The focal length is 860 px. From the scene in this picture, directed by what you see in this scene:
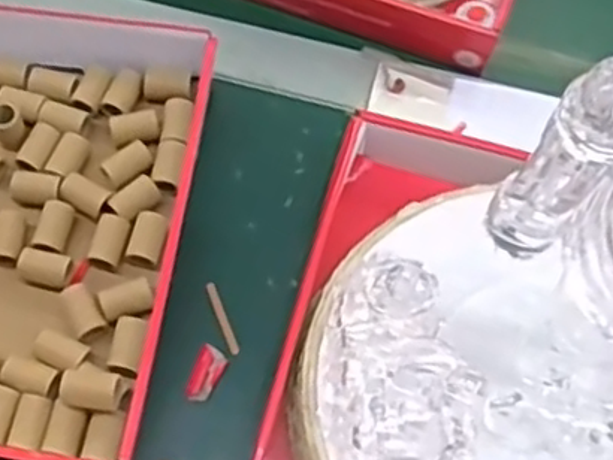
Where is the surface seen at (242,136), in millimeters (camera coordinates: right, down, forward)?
(-36, -52, 478)

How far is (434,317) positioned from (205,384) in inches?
4.47

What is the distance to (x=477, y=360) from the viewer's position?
39.1cm

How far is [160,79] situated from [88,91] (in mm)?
41

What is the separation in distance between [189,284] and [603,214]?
231 millimetres

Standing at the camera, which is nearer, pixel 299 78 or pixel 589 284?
pixel 589 284

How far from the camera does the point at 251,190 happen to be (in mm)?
466

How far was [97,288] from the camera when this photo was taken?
421 mm

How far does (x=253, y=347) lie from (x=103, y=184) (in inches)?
4.58

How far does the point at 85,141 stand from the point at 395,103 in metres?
0.17

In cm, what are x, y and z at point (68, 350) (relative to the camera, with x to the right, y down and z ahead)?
(-11.5, 5.8, 40.2)

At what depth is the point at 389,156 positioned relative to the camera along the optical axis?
0.47 meters

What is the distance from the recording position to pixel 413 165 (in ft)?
1.54

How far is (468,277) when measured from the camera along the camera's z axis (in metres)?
0.40

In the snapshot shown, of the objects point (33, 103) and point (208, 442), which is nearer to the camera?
point (208, 442)

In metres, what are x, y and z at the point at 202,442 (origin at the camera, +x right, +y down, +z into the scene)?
(-0.049, 0.100, 0.401)

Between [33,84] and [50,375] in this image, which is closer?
[50,375]

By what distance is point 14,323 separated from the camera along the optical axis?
0.41 meters

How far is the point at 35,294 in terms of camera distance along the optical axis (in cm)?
41.6

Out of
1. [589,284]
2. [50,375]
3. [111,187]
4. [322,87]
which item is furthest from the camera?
[322,87]

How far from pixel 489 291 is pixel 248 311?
11.7 centimetres

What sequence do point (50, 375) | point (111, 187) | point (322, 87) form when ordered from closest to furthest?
point (50, 375)
point (111, 187)
point (322, 87)

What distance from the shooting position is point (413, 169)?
18.53 inches
